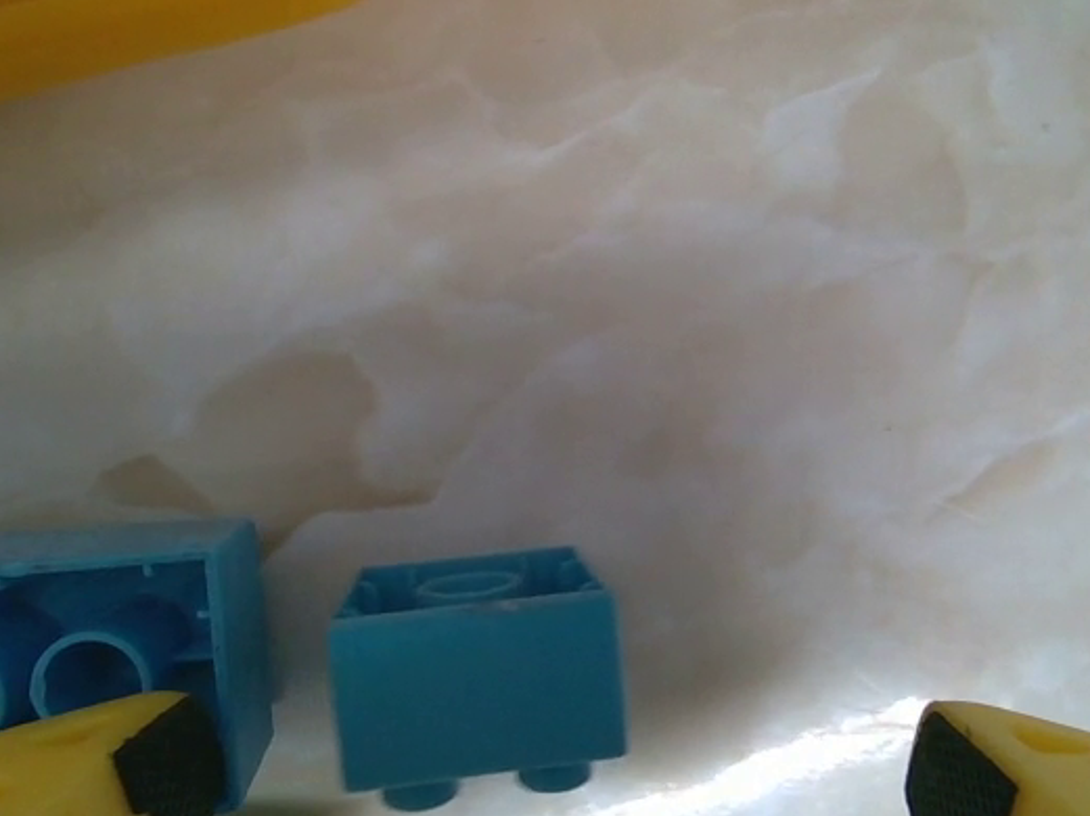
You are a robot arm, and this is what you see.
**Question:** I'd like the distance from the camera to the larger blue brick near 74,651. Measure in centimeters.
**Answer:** Roughly 10.0 cm

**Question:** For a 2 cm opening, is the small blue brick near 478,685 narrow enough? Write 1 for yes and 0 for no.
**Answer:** 0

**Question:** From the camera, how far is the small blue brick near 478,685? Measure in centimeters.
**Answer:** Roughly 9.0 cm

